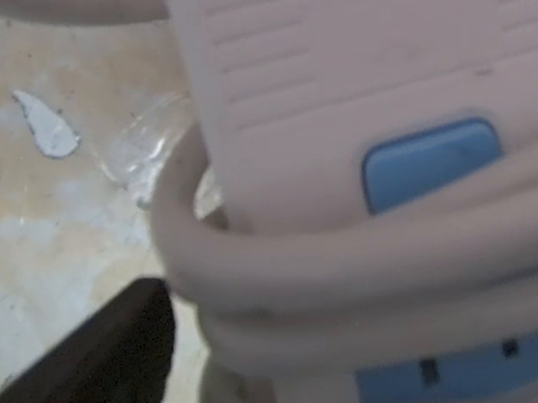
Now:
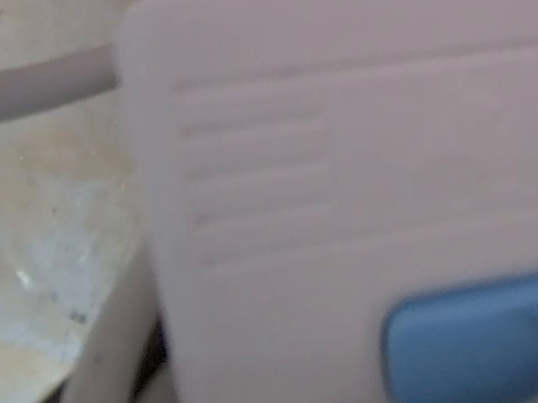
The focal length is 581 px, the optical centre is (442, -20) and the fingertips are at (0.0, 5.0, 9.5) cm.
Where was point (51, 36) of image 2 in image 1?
out of view
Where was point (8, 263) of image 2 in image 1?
[91, 156]
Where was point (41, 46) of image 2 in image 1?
out of view
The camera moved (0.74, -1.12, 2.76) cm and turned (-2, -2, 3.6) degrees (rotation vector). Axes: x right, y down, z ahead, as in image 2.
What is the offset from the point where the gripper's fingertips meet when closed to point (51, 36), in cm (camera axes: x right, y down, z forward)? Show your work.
In image 1: out of view, so can't triangulate
Estimated depth ≈ 10.2 cm
Right of the camera = (x - centre x) · depth / focal length = (51 - 442) · 10.2 / 581 = -6.9 cm
Down from the camera = (y - centre y) · depth / focal length = (36 - (-20)) · 10.2 / 581 = 1.0 cm
From the fingertips = (right, down, depth) - fingertips = (-6.9, 1.0, 10.2) - (0.0, 5.0, 9.5) = (-6.9, -4.0, 0.7) cm
Is that point where the fingertips would close? no
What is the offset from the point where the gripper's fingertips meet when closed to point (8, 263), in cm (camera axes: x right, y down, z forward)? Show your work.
In image 1: (91, 156)
Lens distortion: small
Corrected for the turn = (91, 156) rotated by (2, 2, -3.6) degrees = (132, 151)
Shift in x = 132 - 8 = 124 px
Pixels from centre = 132 - 442 = -310 px
Depth = (focal length · move right - pixels from centre · move ahead) / shift = (581 · 0.74 - (-310) · 2.76) / 124 = (429.94 - (-855.6)) / 124 = 1285.54 / 124 = 10.4 cm
Right of the camera ≈ -7.8 cm
Down from the camera ≈ 4.8 cm
From the fingertips = (right, down, depth) - fingertips = (-7.8, 4.8, 10.4) - (0.0, 5.0, 9.5) = (-7.8, -0.2, 0.9) cm
Is that point where the fingertips would close? no
